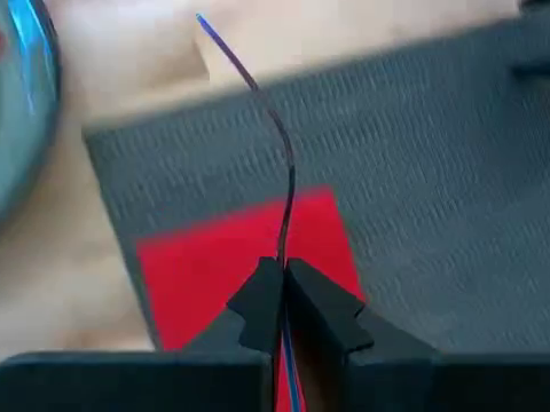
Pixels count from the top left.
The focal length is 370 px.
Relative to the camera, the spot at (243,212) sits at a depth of 22 centimetres.
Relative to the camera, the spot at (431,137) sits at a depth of 26 centimetres.
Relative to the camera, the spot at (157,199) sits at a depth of 21 centimetres.
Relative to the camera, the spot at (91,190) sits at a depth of 20 centimetres.
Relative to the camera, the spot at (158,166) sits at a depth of 21 centimetres.
